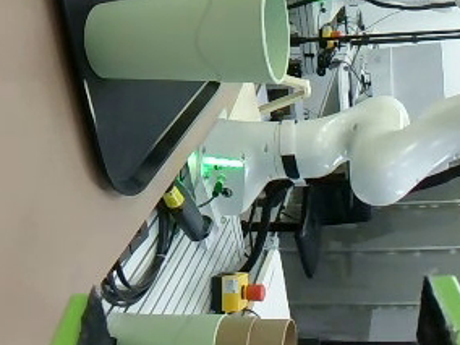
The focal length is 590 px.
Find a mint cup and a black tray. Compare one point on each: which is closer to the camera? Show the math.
Mint cup: pixel (224, 33), depth ≈ 41.7 cm
Black tray: pixel (138, 119), depth ≈ 59.9 cm
Comparison: 41.7 < 59.9
Answer: mint cup
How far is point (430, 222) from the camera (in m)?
4.231
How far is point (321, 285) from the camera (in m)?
3.817
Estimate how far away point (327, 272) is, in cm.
393.8
